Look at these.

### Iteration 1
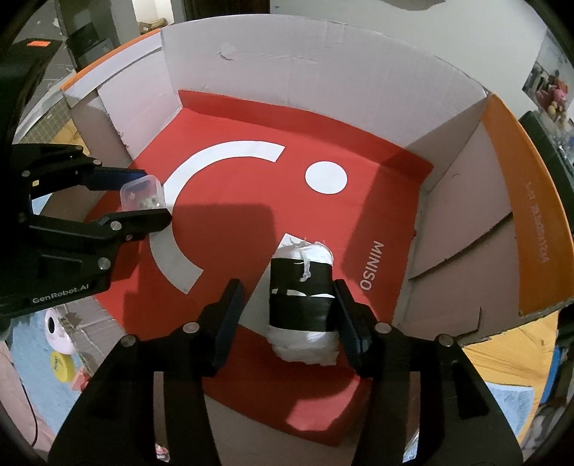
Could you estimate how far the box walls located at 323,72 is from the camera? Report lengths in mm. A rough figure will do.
about 126 mm

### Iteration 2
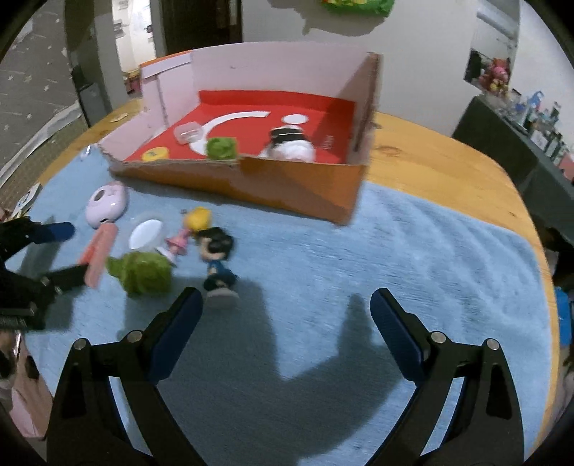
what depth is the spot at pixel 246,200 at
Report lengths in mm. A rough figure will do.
about 168 mm
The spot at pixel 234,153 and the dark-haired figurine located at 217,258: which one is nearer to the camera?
the dark-haired figurine located at 217,258

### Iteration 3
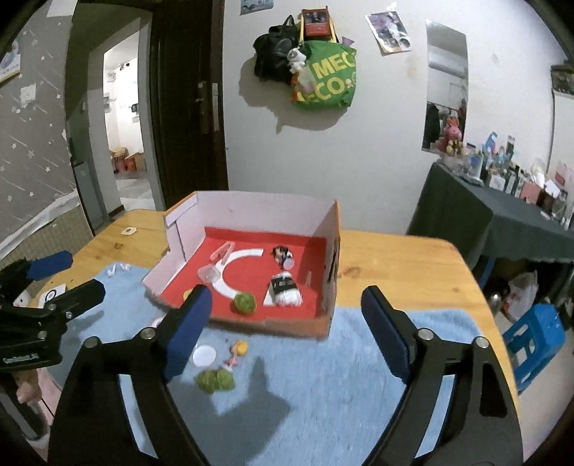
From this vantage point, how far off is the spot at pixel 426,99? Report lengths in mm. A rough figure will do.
about 853 mm
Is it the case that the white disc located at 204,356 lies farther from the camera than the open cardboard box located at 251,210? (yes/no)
no
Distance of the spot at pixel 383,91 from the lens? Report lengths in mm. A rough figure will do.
about 901 mm

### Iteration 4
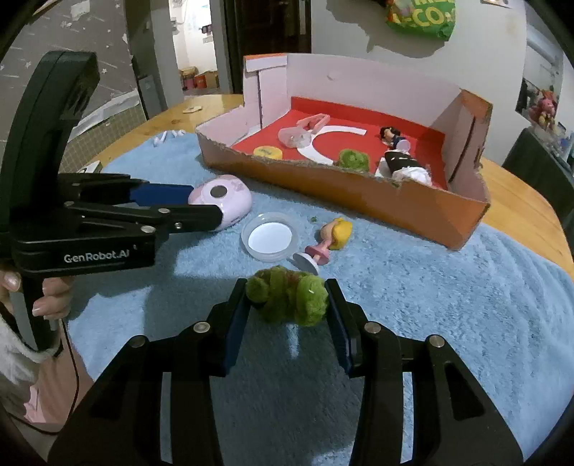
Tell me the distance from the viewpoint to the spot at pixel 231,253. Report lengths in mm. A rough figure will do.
about 156 mm
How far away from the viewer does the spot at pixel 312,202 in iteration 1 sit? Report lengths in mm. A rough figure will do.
about 152 mm
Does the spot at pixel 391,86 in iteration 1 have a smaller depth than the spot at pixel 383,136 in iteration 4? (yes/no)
yes

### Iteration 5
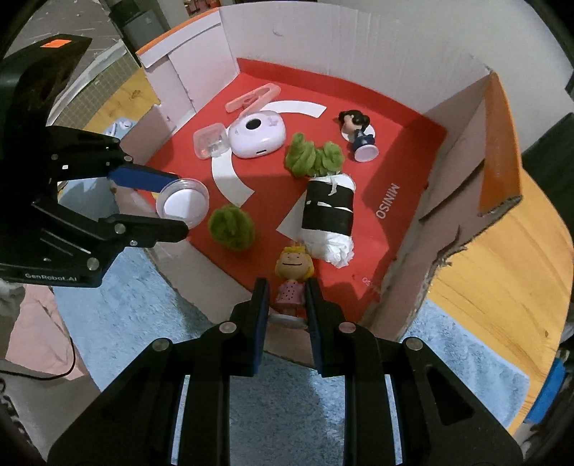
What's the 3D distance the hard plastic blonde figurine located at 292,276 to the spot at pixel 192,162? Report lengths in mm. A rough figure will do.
about 153 mm
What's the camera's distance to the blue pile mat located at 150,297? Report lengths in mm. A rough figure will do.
about 160 mm
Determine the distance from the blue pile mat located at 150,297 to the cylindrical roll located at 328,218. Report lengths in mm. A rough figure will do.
about 157 mm
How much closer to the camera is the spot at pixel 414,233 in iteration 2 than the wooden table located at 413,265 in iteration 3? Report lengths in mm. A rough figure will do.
231 mm
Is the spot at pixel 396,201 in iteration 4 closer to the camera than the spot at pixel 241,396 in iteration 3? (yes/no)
yes
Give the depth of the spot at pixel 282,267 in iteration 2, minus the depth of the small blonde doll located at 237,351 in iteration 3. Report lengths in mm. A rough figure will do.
-96 mm
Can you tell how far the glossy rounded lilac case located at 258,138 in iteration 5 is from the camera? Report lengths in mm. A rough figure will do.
about 173 mm
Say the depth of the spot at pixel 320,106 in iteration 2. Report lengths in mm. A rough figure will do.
about 270 mm
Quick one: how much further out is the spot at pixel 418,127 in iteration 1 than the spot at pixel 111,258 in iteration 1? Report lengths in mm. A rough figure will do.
about 38 mm
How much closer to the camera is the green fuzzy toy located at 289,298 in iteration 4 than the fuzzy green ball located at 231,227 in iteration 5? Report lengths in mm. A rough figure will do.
32 mm
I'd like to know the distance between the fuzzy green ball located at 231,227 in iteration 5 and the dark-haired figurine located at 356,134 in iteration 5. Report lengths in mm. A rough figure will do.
about 124 mm
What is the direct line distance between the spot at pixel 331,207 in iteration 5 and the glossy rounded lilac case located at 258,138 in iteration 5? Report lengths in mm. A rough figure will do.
about 88 mm
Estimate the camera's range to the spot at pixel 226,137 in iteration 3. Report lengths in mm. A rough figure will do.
about 1247 mm
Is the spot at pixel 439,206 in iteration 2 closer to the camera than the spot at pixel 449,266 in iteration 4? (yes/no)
no
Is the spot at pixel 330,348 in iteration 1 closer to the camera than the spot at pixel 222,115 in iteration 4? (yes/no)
yes
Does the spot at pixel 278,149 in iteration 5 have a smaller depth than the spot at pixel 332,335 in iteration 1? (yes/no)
no
